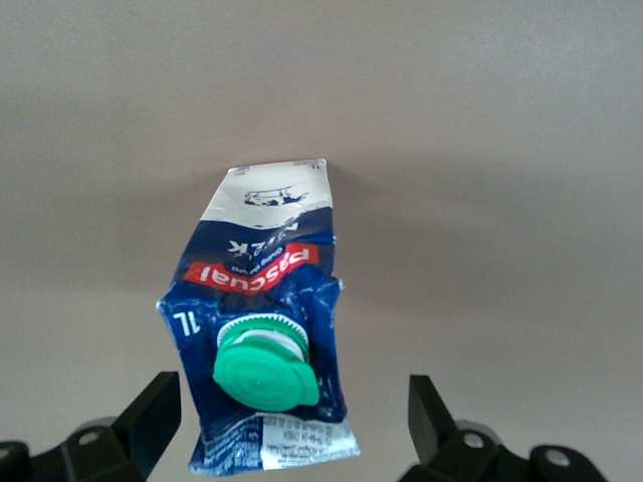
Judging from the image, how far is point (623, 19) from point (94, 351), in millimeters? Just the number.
492

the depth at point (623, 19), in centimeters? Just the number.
26.1

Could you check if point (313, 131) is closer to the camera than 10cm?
nope

